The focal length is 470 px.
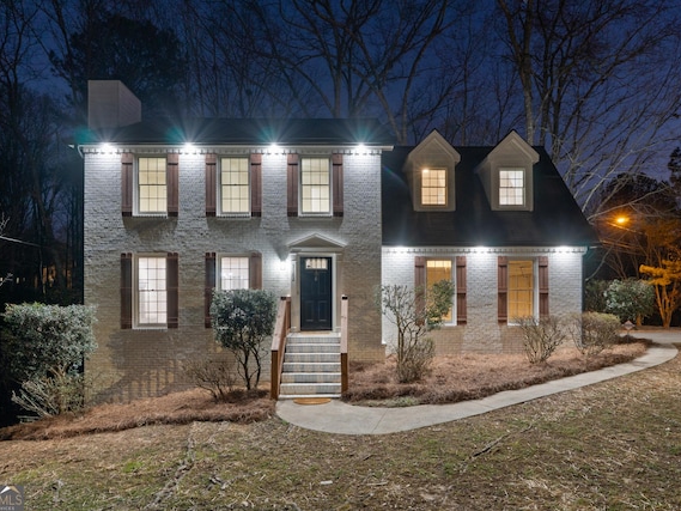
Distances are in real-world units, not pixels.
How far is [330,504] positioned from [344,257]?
340 inches

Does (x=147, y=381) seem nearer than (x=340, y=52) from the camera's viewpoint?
Yes

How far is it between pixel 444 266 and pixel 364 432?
777 centimetres

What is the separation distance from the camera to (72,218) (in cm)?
2634

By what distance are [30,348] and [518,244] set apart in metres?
13.3

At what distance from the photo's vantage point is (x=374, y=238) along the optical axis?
13728 mm

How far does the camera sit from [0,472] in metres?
7.01

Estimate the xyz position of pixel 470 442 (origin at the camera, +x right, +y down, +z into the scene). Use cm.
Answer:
(199, 285, 722)

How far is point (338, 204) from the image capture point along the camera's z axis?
1357 centimetres

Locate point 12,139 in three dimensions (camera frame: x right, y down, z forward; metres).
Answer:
(-17.01, -6.02, 24.04)

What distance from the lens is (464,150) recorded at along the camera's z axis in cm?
1729

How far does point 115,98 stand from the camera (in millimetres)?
14026

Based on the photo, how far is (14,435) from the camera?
31.7 ft

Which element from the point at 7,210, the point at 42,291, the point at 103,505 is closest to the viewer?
the point at 103,505

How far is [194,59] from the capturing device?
23.7m

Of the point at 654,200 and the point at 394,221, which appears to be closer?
the point at 394,221

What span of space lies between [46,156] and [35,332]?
59.0 feet

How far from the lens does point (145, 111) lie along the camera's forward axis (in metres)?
22.8

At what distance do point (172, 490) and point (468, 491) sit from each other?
11.9 feet

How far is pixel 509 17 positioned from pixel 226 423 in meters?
20.5

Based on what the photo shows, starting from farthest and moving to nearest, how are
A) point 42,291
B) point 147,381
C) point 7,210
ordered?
point 7,210 → point 42,291 → point 147,381

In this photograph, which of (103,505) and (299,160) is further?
(299,160)

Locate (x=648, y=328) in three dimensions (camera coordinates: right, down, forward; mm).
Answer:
(14010, 3328, 21767)
